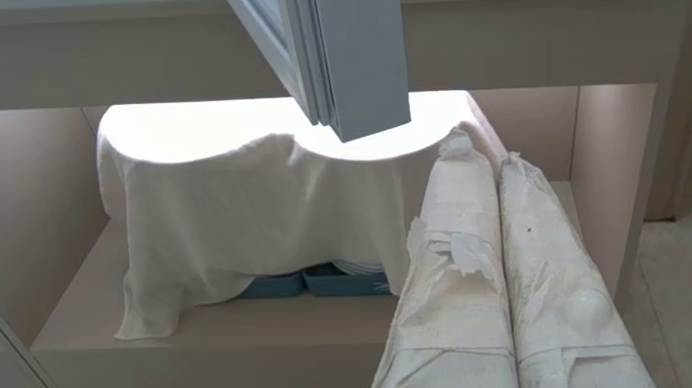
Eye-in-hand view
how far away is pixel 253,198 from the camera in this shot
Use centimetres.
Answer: 84.7 centimetres
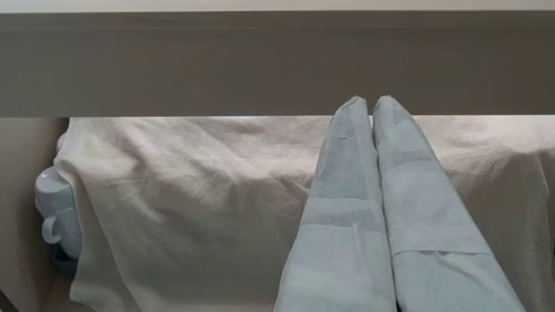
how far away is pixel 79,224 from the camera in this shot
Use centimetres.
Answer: 73.5 centimetres
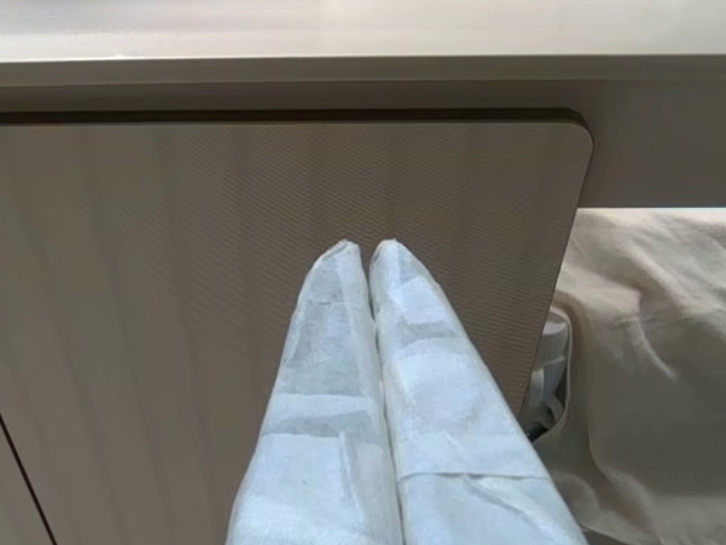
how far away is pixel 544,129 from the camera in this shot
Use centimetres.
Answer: 45.9 centimetres
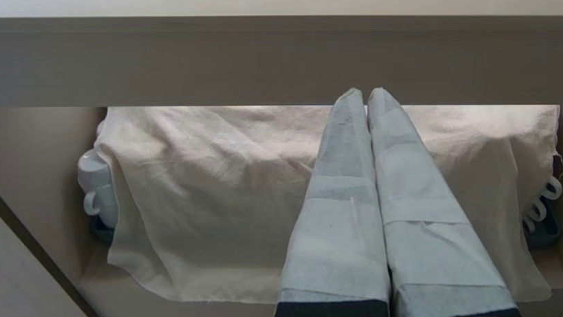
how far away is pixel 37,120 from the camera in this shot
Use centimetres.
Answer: 66.4 centimetres
